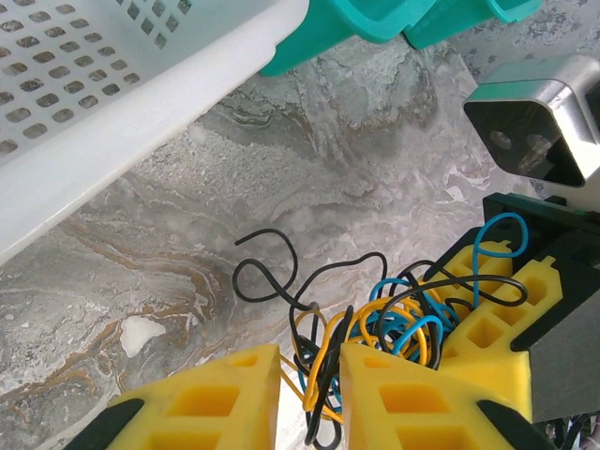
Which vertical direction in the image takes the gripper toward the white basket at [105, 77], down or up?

up

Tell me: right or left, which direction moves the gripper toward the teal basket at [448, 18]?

right

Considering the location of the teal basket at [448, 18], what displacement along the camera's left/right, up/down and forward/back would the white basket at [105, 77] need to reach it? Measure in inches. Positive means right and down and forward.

(+10.8, -5.8, +7.9)

